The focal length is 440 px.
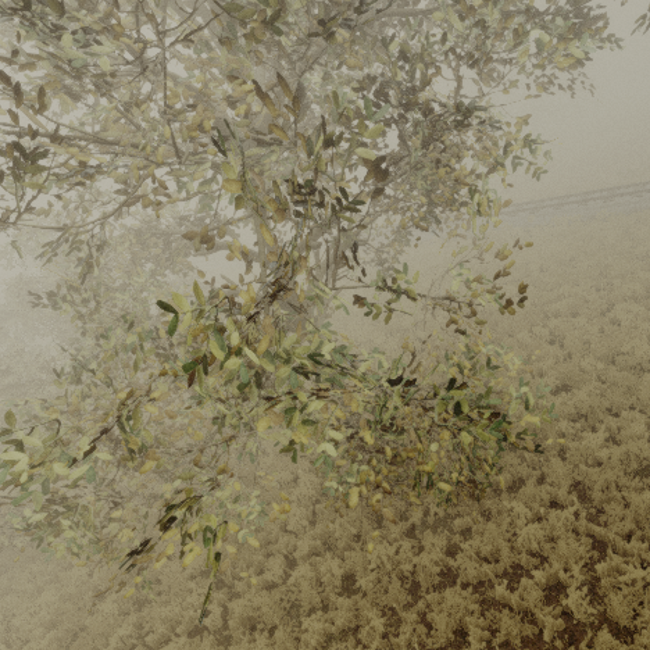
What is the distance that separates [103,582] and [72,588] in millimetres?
597

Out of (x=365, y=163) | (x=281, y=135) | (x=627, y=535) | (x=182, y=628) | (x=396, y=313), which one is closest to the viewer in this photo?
(x=281, y=135)

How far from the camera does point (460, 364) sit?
6743mm

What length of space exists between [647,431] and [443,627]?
239 inches

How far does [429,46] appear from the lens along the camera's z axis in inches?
225

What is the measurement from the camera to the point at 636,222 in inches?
757

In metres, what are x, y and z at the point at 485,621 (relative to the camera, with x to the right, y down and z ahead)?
(2.53, 4.65, 6.62)

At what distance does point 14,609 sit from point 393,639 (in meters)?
8.87

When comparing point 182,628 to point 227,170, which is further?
point 182,628

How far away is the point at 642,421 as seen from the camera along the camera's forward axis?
894 cm

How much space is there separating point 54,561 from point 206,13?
12.7 metres

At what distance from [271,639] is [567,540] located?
5.39 m

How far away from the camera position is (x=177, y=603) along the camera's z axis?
890cm

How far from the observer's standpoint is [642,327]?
1191cm

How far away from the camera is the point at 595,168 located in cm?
2881

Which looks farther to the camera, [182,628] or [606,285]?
[606,285]

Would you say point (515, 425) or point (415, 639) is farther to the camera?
point (515, 425)

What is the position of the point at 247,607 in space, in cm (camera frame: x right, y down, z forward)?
(-136, 516, 810)

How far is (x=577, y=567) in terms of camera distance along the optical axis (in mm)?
6604

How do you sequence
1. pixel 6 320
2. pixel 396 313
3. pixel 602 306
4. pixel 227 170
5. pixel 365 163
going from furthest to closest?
1. pixel 6 320
2. pixel 396 313
3. pixel 602 306
4. pixel 365 163
5. pixel 227 170

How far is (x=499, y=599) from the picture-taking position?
22.7 ft

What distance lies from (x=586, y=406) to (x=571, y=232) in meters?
13.8

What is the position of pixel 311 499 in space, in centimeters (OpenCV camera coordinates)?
(-27, 418, 1056)
